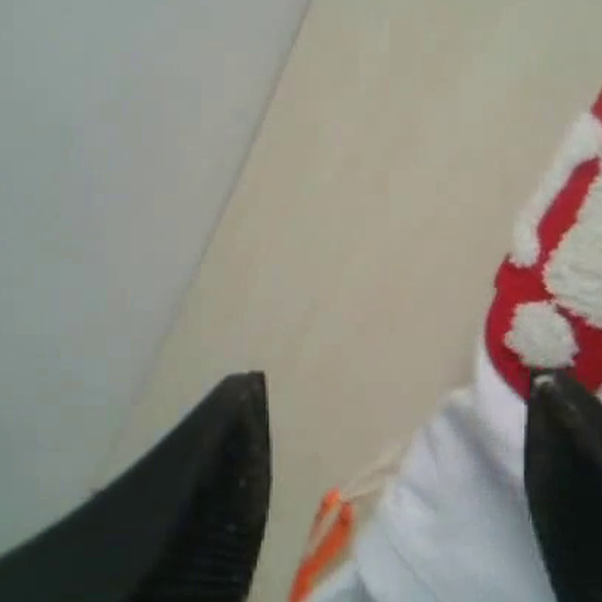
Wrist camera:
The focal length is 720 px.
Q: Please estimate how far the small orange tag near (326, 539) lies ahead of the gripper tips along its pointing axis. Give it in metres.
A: Roughly 0.156m ahead of the tips.
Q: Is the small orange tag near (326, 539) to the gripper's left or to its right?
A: The small orange tag near (326, 539)? left.
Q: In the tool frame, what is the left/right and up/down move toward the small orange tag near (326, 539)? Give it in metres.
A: It's 0.028m to the left and 0.172m down in the gripper's frame.
